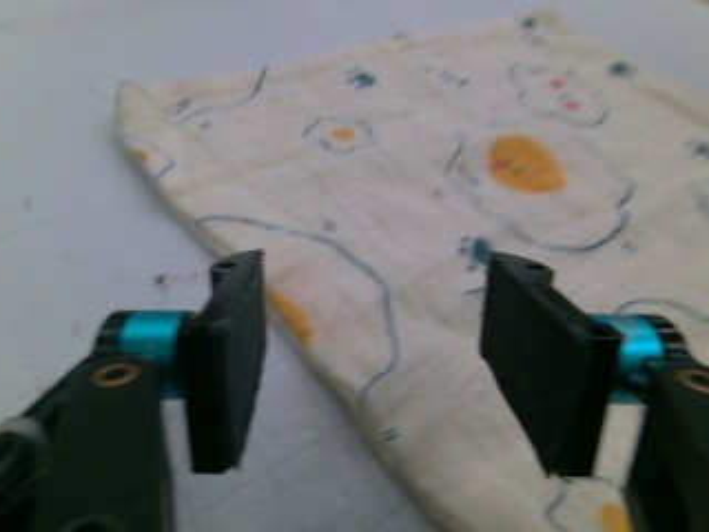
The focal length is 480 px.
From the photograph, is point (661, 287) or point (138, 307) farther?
point (661, 287)

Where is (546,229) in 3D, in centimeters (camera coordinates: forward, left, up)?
(19.1, -7.4, 1.4)

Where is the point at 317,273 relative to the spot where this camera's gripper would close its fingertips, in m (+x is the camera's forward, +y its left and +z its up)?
(0.043, 0.015, 0.005)

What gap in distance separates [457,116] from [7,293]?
0.198 meters

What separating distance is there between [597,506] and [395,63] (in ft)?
0.725

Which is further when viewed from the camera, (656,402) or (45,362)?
(45,362)

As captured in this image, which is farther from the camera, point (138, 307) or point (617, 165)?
point (617, 165)

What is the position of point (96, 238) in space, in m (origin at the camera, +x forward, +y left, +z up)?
(0.151, 0.084, 0.009)

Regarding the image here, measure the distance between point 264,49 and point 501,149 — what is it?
0.130m

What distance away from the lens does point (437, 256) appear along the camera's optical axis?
0.563 ft

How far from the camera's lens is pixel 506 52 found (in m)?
0.292

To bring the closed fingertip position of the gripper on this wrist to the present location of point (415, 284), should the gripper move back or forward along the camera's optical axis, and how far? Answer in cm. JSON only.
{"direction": "forward", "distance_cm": 4.7}

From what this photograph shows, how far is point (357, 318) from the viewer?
149mm

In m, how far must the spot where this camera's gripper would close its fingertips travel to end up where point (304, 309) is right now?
0.038

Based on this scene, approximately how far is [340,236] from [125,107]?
11.1 centimetres

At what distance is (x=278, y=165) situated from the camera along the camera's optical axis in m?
0.189

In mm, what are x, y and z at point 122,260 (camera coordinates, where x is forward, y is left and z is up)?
(147, 73, 2)

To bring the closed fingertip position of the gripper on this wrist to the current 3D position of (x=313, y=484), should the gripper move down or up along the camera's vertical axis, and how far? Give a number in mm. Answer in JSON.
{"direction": "down", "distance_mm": 45}

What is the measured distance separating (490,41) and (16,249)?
0.279 metres

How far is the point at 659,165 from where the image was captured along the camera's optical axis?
0.237m

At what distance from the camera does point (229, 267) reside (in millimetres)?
93

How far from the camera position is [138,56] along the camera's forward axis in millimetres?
225

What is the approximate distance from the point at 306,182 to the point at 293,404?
0.090m

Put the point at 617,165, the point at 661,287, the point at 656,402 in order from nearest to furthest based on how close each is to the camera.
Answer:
the point at 656,402 → the point at 661,287 → the point at 617,165

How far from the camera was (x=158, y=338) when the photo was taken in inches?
2.89

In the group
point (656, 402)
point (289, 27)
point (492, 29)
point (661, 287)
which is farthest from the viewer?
point (492, 29)

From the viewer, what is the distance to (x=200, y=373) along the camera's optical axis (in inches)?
2.75
